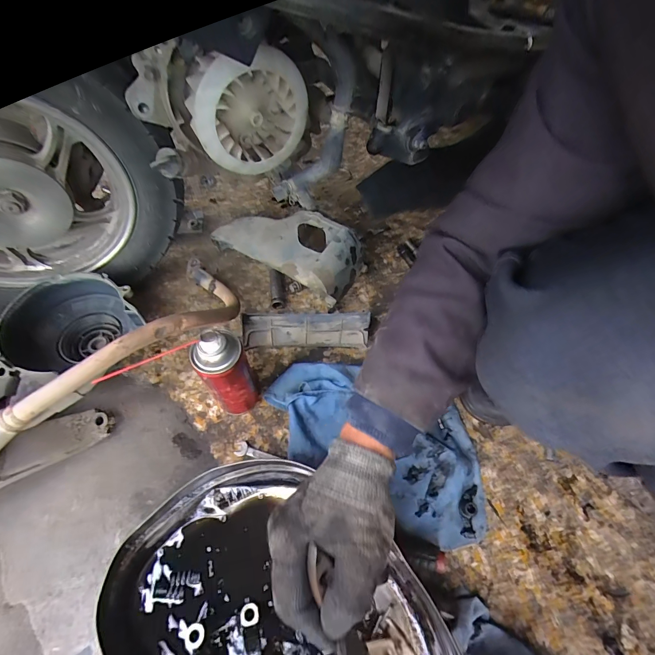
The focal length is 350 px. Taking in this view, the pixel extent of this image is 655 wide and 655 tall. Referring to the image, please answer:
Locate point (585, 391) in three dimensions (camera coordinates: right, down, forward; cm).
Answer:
(11.9, 3.0, 16.2)

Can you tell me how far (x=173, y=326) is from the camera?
16.99 inches

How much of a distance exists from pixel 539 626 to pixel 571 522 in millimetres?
127

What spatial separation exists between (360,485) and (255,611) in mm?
234

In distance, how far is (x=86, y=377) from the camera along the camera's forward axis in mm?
394

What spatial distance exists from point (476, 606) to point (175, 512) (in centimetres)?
35.0

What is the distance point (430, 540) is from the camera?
42.3 cm

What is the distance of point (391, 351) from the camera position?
280mm

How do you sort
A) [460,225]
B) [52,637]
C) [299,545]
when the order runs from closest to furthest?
[299,545] < [460,225] < [52,637]

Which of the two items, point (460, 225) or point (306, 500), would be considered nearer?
point (306, 500)

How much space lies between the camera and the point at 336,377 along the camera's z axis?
0.519 m

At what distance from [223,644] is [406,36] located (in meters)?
0.650

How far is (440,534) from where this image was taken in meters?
0.427

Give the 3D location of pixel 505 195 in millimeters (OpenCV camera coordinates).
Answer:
(125, -92, 245)

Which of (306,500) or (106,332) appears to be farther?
(106,332)

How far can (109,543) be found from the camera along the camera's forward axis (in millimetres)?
425

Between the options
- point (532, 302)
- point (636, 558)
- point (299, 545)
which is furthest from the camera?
point (636, 558)

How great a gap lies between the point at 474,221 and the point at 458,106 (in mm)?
318

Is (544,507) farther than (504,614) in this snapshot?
Yes

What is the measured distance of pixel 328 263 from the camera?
55.5cm

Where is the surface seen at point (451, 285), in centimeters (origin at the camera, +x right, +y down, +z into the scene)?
(9.9, -3.4, 27.8)

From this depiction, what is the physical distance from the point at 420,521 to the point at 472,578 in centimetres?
8.1

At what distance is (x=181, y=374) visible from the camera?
0.542 meters
